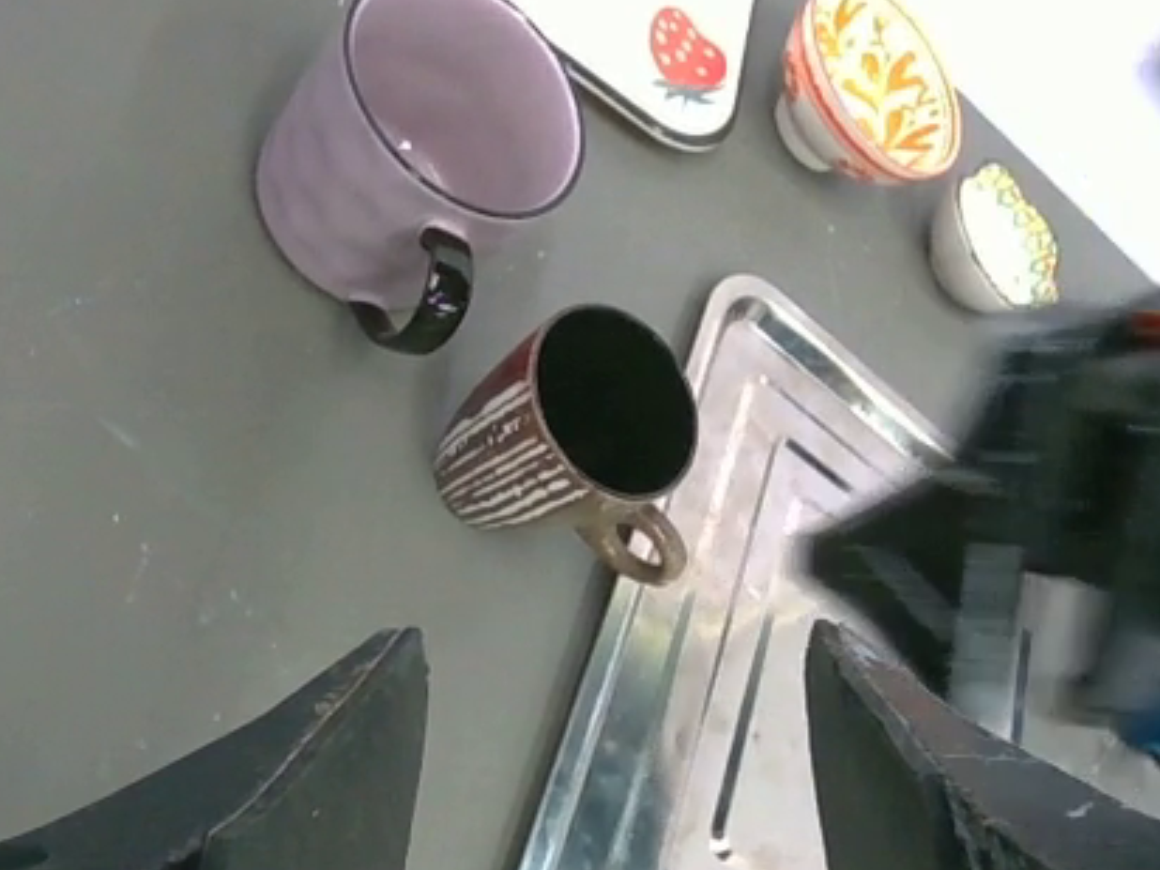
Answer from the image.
Operator: What gripper opening do I need for the lilac ceramic mug, in m?
Robot: 0.078
Operator: Guess the length of the lilac ceramic mug. (in m)
Robot: 0.114
Operator: Need depth of the handle at column 606, row 533 from the camera. (in m)
Robot: 0.384
